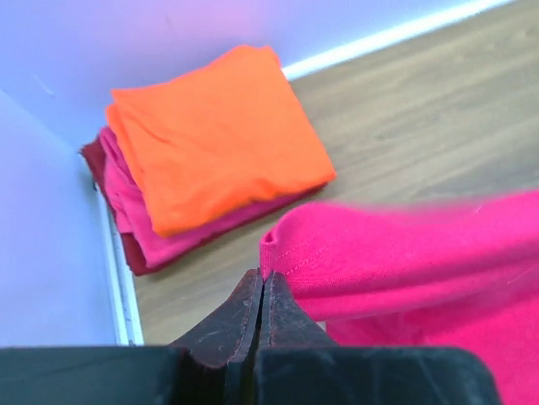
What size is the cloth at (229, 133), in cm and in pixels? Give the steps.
True size ≈ 20.9 cm
Edges: (130, 168), (301, 109)
Size in pixels = sqrt((301 - 130)^2 + (168 - 109)^2) = 181 px
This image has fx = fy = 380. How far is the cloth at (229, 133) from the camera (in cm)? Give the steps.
Distance = focal length * true size / size in pixels = 380 * 20.9 / 181 = 43.9 cm
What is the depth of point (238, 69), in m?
0.470
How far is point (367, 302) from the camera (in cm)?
19.3
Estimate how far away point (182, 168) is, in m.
0.405
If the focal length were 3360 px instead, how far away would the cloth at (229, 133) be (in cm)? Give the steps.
Distance = focal length * true size / size in pixels = 3360 * 20.9 / 181 = 388.0 cm
